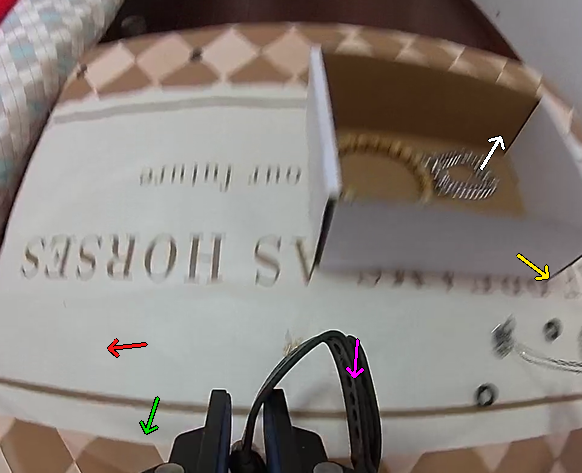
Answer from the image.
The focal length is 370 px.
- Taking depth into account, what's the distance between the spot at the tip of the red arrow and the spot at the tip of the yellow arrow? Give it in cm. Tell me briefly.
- Approximately 29.5 cm.
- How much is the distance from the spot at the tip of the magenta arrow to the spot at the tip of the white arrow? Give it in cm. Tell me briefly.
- Somewhere around 25.3 cm.
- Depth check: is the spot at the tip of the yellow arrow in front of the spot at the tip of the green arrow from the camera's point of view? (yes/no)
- no
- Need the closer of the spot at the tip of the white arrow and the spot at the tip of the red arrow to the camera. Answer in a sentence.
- It looks like the spot at the tip of the red arrow is nearer.
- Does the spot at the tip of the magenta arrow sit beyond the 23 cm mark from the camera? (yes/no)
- no
